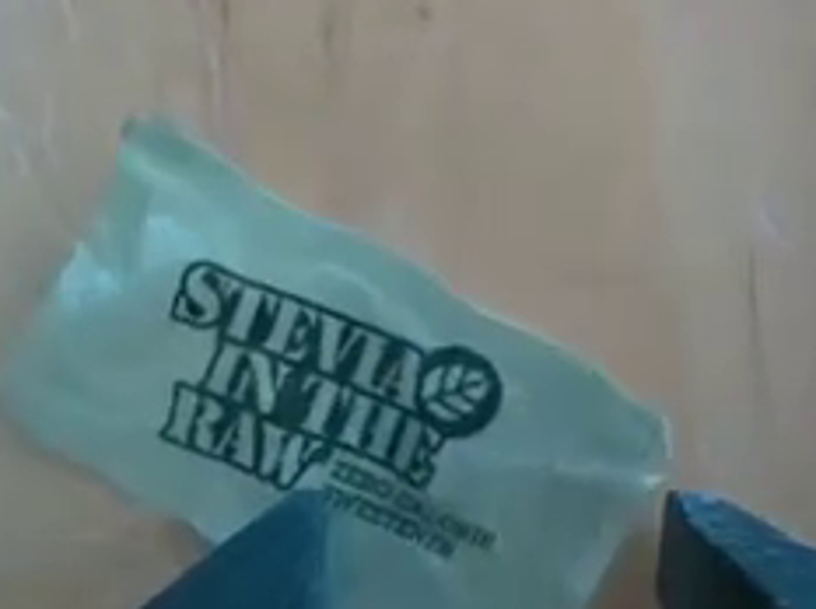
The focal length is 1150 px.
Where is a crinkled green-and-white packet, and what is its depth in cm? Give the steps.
Location: (250, 362)
Edges: (68, 267), (604, 572)
Size in pixels = sqrt((604 - 68)^2 + (572 - 267)^2) = 617 px
Real size: about 6.1 cm
Distance = focal length * real size / size in pixels = 1150 * 6.1 / 617 = 11.4 cm
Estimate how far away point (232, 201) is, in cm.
11.6
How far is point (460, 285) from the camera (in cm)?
11.5
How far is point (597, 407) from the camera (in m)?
0.111
